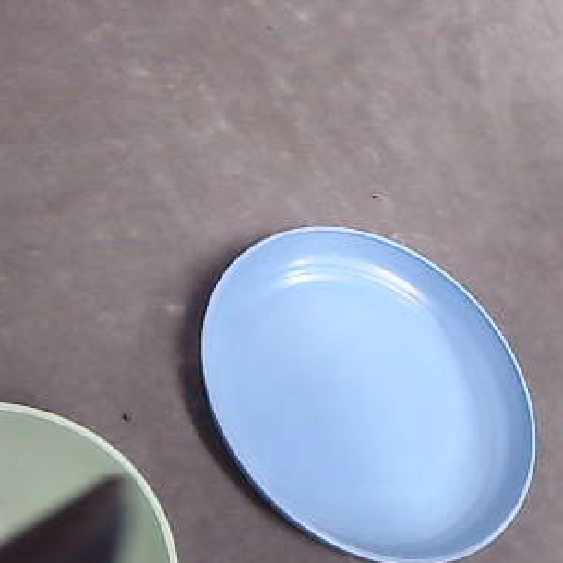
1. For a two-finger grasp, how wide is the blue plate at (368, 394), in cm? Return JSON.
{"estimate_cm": 19.8}
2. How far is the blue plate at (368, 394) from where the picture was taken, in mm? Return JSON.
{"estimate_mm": 466}
